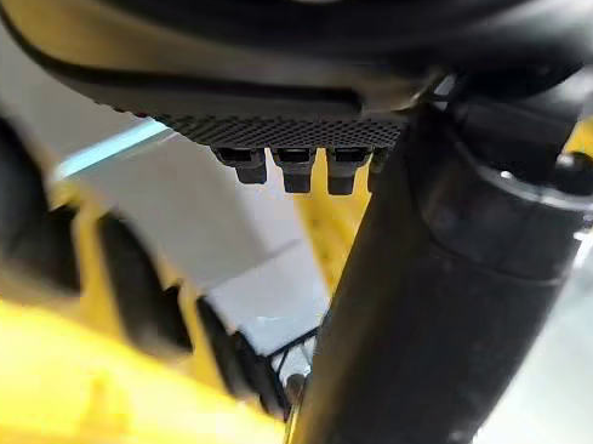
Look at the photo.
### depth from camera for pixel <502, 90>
4.8 centimetres.

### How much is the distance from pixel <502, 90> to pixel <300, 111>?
3.0 centimetres.

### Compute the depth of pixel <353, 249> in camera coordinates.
7.4 centimetres.

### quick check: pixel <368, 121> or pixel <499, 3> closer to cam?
Pixel <499, 3>.

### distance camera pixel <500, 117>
4.9 centimetres.

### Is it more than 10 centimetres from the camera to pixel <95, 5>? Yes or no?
No.

